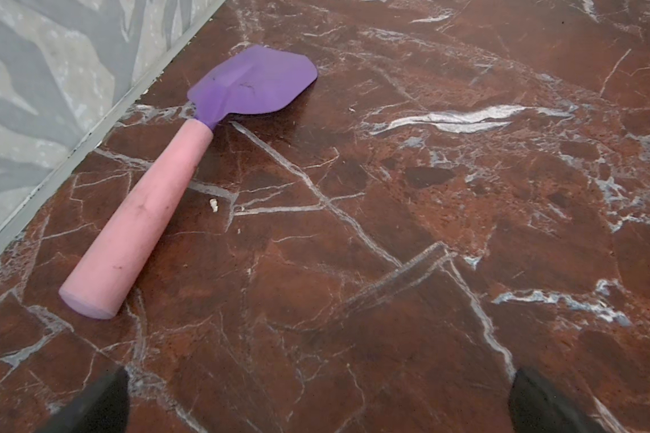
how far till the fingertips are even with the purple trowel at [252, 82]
~183 mm
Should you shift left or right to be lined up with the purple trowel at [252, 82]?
Left
